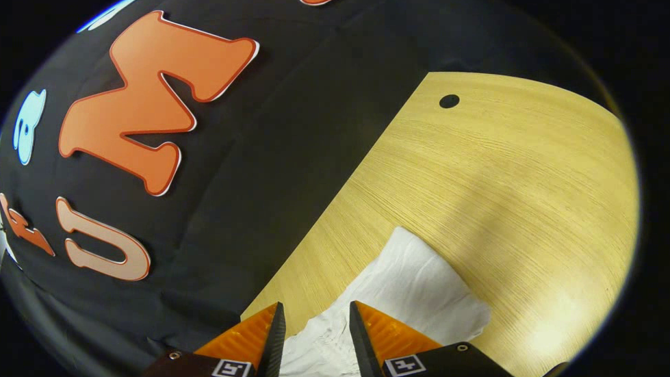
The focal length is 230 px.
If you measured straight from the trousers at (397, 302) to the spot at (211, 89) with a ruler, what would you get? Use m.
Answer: Straight line: 0.464 m.
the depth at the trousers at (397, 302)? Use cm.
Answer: That's 25.8 cm.
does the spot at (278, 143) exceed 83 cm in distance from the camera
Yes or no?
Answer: No
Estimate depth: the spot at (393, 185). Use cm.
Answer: 43.2 cm.
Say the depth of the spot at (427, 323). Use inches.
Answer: 7.8 in, roughly.
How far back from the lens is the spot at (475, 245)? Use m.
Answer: It's 0.246 m away.
